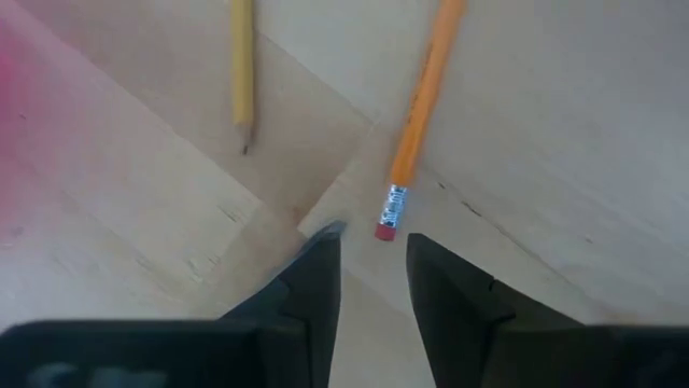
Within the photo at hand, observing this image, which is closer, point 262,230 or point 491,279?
point 491,279

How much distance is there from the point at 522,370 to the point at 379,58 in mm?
102

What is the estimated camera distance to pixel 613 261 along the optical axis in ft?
0.381

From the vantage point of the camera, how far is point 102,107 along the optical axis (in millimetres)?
130

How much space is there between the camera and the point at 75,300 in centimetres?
13.6

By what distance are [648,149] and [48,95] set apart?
217 millimetres

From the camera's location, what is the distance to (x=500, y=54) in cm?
11.6

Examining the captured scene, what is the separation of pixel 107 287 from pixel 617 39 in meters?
0.204

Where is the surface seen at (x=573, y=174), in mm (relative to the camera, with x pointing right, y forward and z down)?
(78, 116, -6)

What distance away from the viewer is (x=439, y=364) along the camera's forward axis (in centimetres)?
7.9

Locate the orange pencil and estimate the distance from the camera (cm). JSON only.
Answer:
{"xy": [419, 121], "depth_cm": 11.7}

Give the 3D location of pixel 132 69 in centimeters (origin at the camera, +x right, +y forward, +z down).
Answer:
(-7.9, 12.8, -4.6)

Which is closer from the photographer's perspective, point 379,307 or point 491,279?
point 491,279

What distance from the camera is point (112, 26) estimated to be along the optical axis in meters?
0.128

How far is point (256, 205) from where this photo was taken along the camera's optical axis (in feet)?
0.417

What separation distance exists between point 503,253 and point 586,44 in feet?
0.245

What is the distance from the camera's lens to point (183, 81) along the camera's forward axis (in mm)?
127

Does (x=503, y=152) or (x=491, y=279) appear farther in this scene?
(x=503, y=152)
